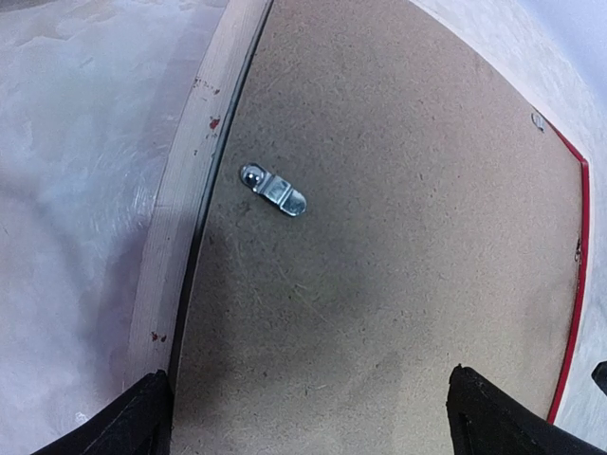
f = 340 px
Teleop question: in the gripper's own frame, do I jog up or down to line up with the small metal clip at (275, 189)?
up
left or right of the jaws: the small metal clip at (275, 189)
left
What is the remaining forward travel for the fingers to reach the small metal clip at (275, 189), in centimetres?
6.8 centimetres
